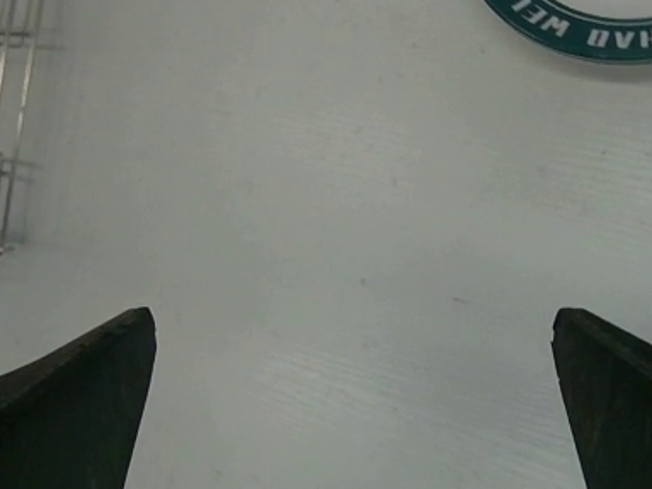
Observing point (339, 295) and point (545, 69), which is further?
point (339, 295)

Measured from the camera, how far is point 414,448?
0.40 m

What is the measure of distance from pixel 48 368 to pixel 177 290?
372 mm

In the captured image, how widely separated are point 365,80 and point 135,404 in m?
0.32

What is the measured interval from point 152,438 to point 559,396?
282 millimetres

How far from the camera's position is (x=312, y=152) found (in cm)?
43.2

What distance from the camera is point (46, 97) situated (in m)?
0.54

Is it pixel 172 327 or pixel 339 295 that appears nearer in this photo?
pixel 339 295

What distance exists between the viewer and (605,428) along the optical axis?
11.7 cm

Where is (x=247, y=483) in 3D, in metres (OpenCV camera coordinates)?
(-0.051, 0.156, 0.446)

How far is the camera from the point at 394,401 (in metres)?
0.40

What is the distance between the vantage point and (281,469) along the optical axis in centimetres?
43.5

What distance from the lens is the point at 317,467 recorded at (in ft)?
1.39

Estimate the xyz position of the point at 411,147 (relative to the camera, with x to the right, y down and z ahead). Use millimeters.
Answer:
(52, -59, 402)

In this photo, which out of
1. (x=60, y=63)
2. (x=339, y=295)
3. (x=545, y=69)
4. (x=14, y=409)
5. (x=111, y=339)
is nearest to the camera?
(x=14, y=409)

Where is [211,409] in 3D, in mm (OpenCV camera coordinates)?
(-77, 111, 460)

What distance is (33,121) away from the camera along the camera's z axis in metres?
0.55

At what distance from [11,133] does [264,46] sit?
0.798ft

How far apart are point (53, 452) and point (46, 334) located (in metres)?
0.46

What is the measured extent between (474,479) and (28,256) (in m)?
0.38

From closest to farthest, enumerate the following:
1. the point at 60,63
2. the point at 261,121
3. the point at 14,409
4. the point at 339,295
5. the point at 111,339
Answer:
the point at 14,409 → the point at 111,339 → the point at 339,295 → the point at 261,121 → the point at 60,63

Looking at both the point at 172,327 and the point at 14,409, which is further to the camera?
the point at 172,327

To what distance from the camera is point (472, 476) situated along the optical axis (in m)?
0.38
